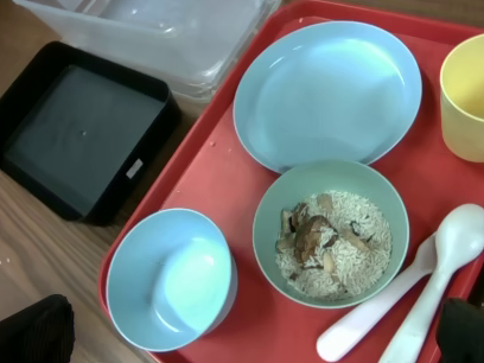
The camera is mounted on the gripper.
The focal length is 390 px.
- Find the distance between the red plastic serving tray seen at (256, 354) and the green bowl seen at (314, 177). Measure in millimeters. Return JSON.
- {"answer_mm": 156}
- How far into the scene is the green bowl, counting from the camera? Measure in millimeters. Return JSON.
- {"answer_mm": 335}
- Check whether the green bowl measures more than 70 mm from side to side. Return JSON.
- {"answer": true}
